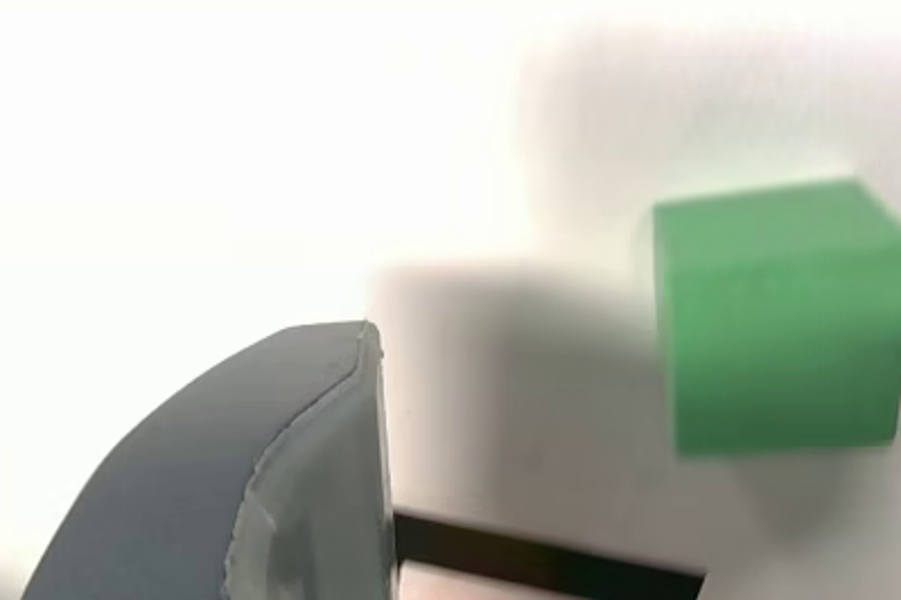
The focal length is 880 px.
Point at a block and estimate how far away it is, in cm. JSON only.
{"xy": [784, 285], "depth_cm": 15.6}
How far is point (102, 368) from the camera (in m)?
0.239
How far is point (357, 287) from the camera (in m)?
0.213
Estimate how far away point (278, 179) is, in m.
0.204
